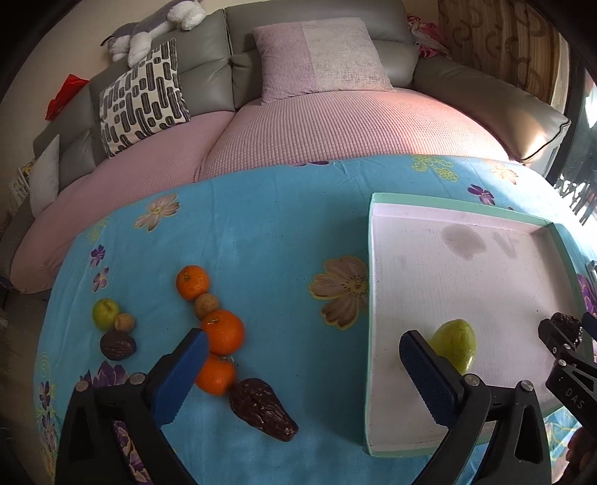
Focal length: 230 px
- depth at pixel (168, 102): 53.3 cm
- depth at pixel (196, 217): 28.1 cm
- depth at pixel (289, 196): 27.8 cm
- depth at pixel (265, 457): 12.5 cm
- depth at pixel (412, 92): 54.8 cm
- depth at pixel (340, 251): 22.7 cm
